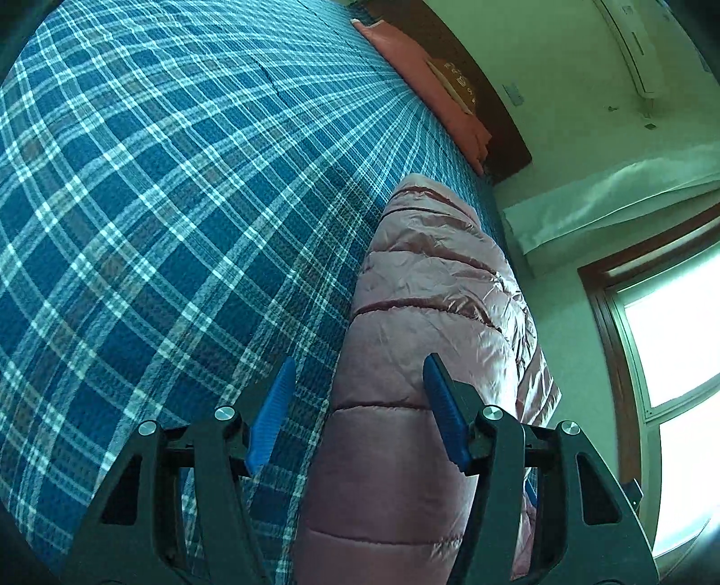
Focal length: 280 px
Measured from the camera, the farther of the surface at 270,170 and the surface at 341,219 is the surface at 341,219.
Measured from the camera, the farther of the surface at 401,156 and the surface at 135,398 is the surface at 401,156.
Measured from the camera, the farther of the surface at 572,195 and the surface at 539,160 is the surface at 539,160.
The direct distance between the surface at 539,160 and the surface at 135,398 works out to 83.2 inches.
In camera coordinates, the surface at 540,186 has a depth of 54.3 inches.
Straight-line distance, the surface at 270,170 to the surface at 572,195: 40.5 inches.
